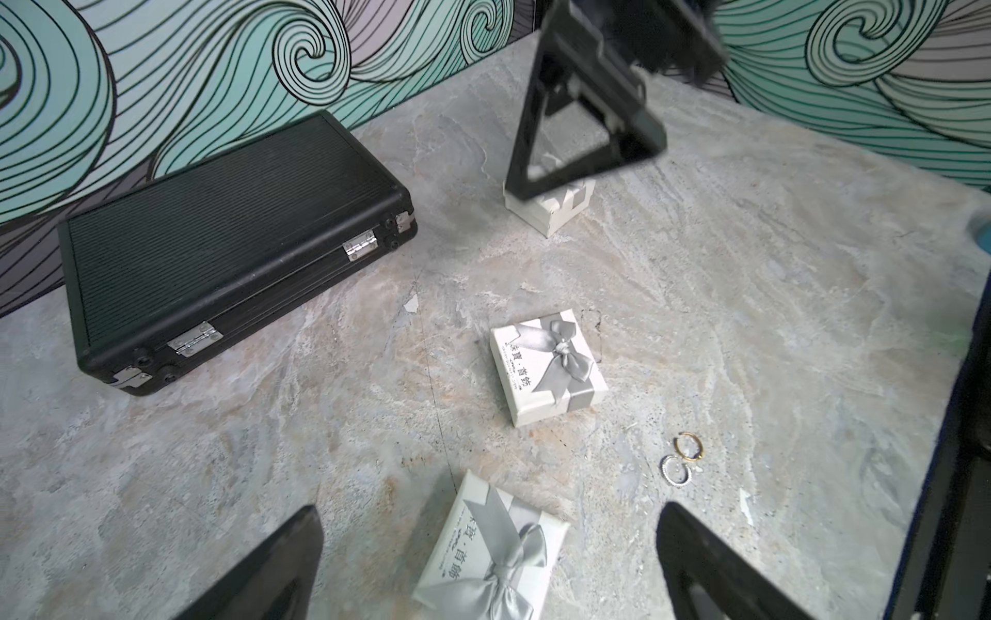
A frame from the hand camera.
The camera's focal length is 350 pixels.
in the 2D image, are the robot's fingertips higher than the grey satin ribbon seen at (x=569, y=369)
No
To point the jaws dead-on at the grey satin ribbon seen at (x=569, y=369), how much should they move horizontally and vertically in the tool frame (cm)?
Right: 6.2 cm / down: 6.8 cm
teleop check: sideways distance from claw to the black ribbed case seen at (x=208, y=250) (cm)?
Left: 26.0 cm
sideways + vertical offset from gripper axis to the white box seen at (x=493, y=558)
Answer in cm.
Right: 0.3 cm / down: 12.7 cm
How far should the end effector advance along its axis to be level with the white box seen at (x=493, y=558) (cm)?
6.2 cm
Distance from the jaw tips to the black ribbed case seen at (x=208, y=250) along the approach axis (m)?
0.250 m
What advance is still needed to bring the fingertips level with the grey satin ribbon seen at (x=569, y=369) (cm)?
16.0 cm
